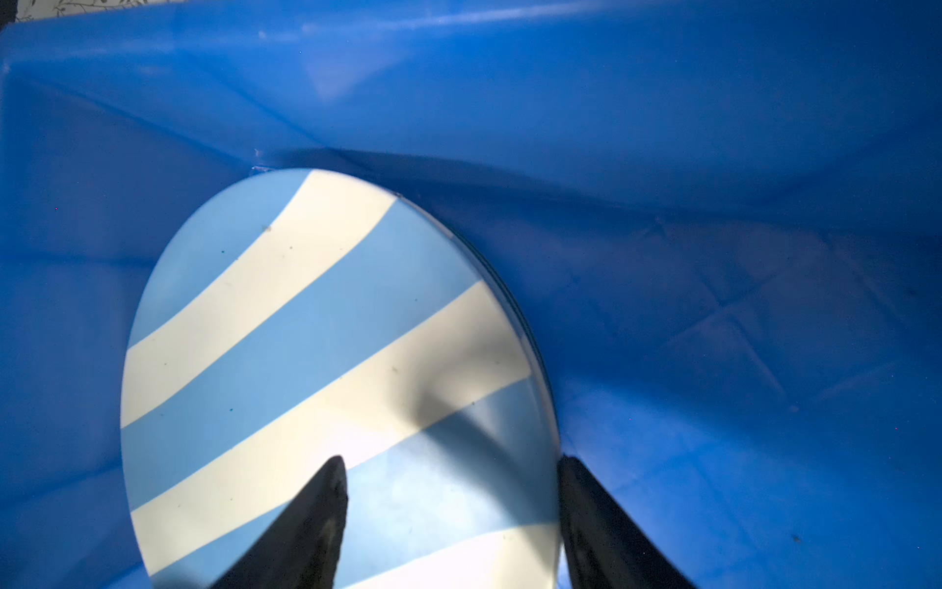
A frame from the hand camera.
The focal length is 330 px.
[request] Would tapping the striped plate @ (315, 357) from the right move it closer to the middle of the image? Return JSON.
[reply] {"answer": "no"}
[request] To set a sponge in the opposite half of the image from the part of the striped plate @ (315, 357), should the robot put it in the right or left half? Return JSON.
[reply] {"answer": "right"}
